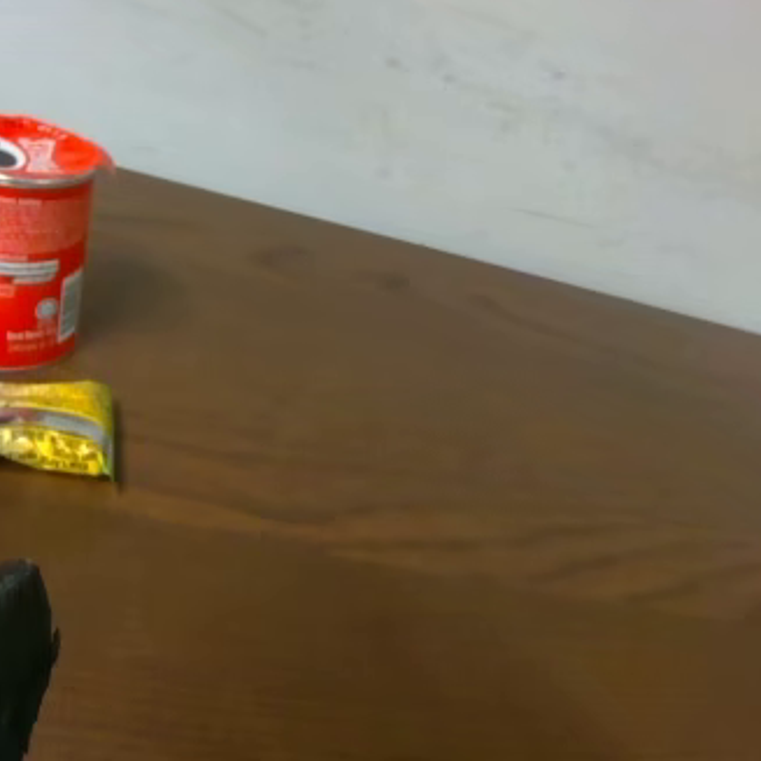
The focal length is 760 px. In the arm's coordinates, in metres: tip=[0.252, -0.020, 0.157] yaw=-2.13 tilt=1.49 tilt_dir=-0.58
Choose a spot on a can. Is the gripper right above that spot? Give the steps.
Can: pixel (15, 168)
Where the gripper would land: below the image
Gap right in the image ≈ -0.156 m
Gap up in the image ≈ 0.247 m
Image right, in the arm's axes = (cos(yaw), sin(yaw)) = (cos(-2.13), sin(-2.13)) = (-0.531, -0.848)
Image up, in the arm's axes = (-sin(yaw), cos(yaw)) = (0.848, -0.531)
Move = gap right * image right + gap up * image up = -0.156 * (-0.531, -0.848) + 0.247 * (0.848, -0.531) = (0.292, 0.001) m
New position = tip + move = (0.252, -0.020) + (0.292, 0.001) = (0.544, -0.019) m
Distance to move = sqrt(0.292^2 + 0.001^2) = 0.292 m
Lined up (within 0.02 m)? 0.292 >= 0.02, so no
